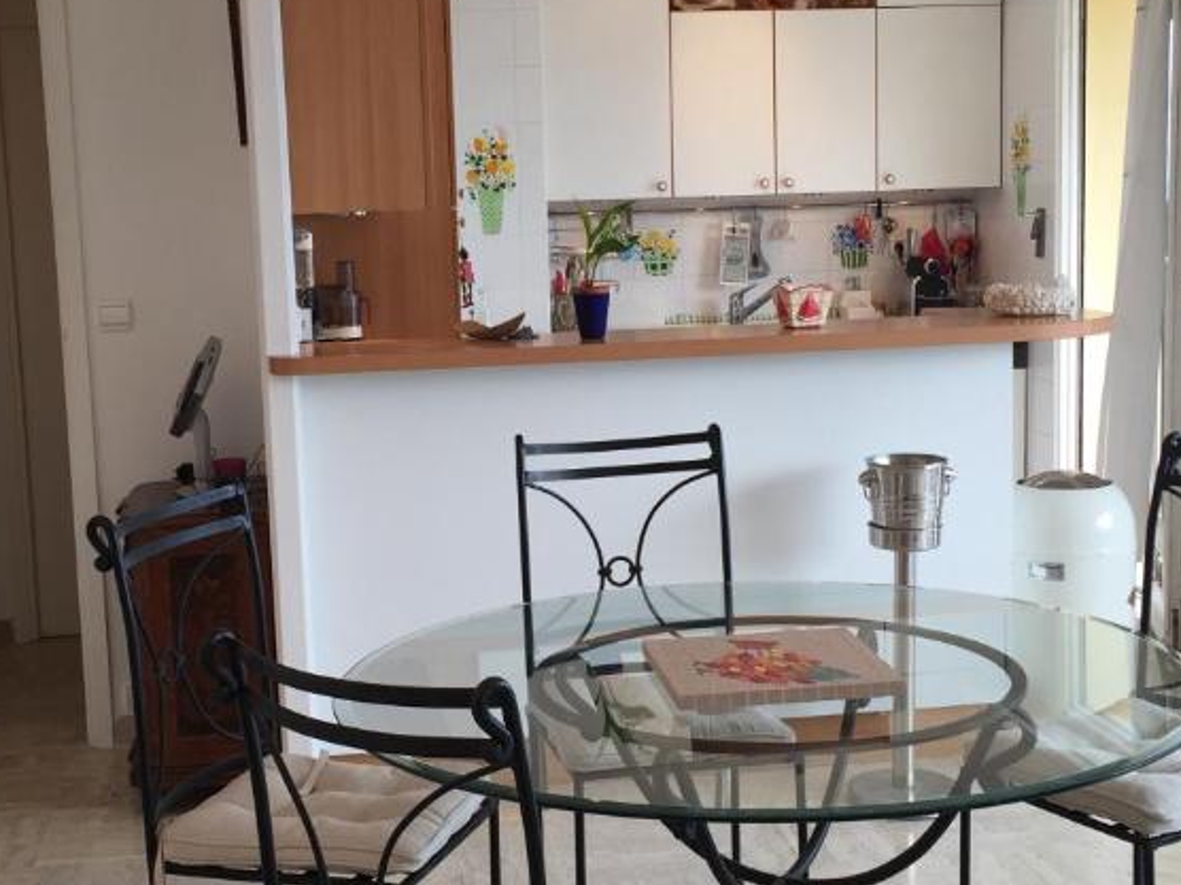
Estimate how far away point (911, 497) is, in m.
3.72
